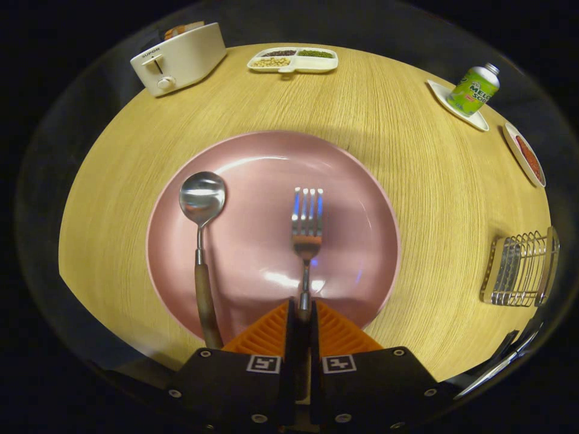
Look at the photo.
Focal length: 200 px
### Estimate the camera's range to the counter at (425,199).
about 7.3in

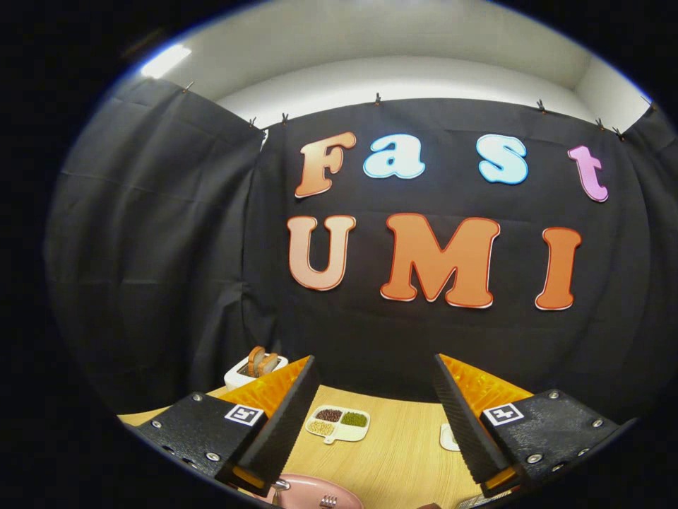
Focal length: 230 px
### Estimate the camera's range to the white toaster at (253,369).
about 18.2in

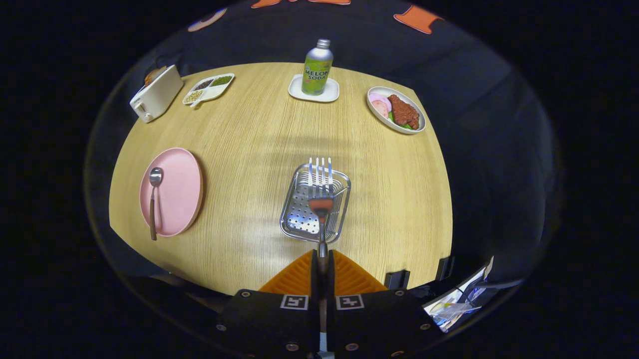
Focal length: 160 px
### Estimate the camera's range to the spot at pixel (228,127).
about 12.6in

